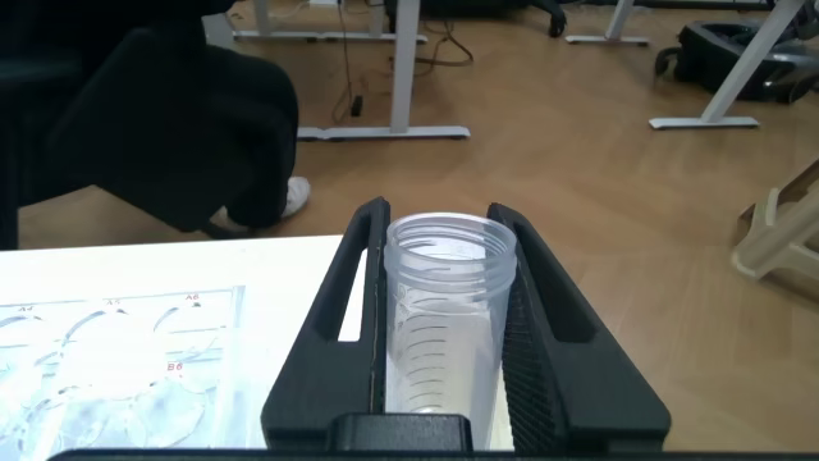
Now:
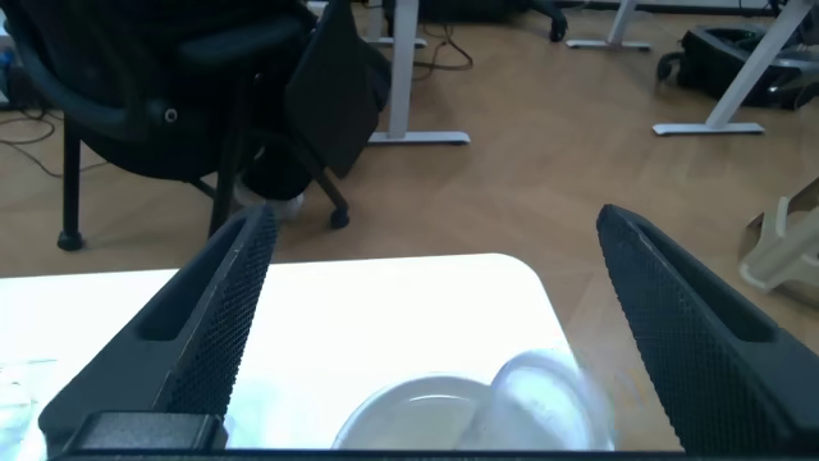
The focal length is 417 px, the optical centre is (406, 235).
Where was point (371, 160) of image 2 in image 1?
[374, 154]
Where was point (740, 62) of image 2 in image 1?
[735, 56]
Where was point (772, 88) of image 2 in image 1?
[767, 83]
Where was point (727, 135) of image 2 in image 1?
[722, 128]
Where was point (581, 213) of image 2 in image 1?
[578, 205]
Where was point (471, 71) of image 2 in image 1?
[471, 66]
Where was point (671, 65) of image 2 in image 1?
[668, 60]
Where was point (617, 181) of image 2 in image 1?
[613, 174]
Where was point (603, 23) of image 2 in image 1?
[602, 19]
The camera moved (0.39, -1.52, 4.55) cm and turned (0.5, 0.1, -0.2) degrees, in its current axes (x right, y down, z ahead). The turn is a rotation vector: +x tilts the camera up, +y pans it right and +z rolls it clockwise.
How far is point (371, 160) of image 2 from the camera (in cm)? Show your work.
Same point in image 1: (374, 154)
Lens distortion: small
Corrected for the turn = (374, 154) rotated by (-0.5, -0.1, 0.2) degrees = (374, 158)
Disparity in x = 374 - 371 = 3 px, too small to triangulate
Estimated depth: about 152.7 cm
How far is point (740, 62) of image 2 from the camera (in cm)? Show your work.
Same point in image 1: (735, 56)
Lens distortion: small
Corrected for the turn = (735, 56) rotated by (-0.5, -0.1, 0.2) degrees = (733, 62)
Disparity in x = 733 - 740 = -7 px, too small to triangulate
Estimated depth: about 189.4 cm
